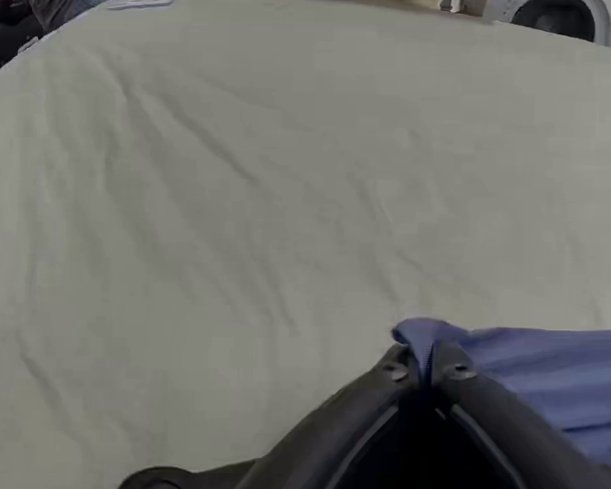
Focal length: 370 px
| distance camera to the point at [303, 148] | 38 centimetres |
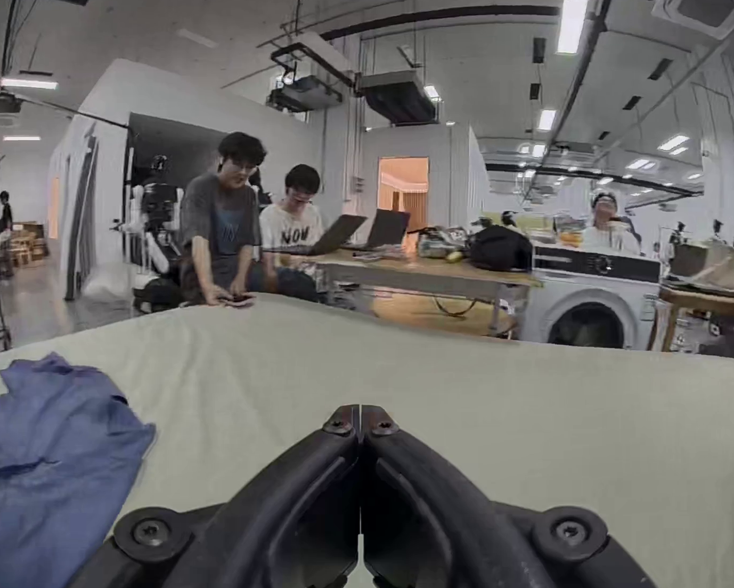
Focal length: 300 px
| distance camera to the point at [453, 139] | 546 centimetres |
